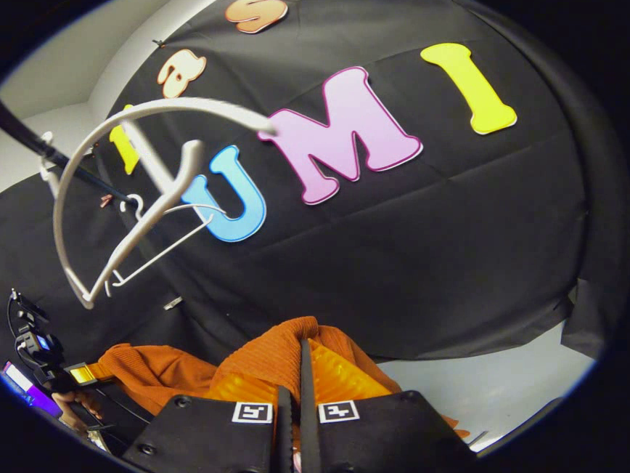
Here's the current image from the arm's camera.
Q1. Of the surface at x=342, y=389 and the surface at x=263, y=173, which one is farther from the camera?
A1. The surface at x=263, y=173.

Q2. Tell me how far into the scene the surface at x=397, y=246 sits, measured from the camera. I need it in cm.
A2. 59.9 centimeters.

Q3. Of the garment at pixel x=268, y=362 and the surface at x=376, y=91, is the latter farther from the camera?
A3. Yes.

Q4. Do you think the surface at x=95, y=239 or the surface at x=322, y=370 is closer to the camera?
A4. The surface at x=322, y=370.

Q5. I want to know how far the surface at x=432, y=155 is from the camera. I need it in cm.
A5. 45.8 centimeters.

